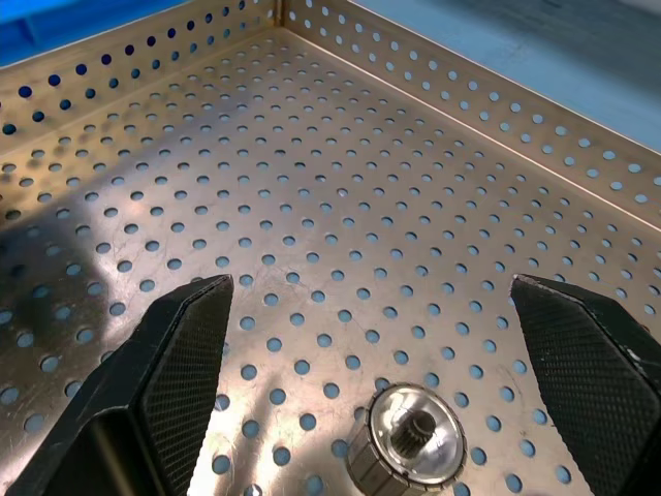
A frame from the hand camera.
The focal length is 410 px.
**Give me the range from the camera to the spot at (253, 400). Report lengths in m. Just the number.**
0.157

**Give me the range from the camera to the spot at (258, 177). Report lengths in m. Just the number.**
0.223

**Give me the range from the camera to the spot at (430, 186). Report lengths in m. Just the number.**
0.237

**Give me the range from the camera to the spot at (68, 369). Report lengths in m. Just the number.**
0.153

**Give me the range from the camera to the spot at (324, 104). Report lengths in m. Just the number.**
0.267

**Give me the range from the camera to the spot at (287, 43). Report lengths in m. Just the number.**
0.303

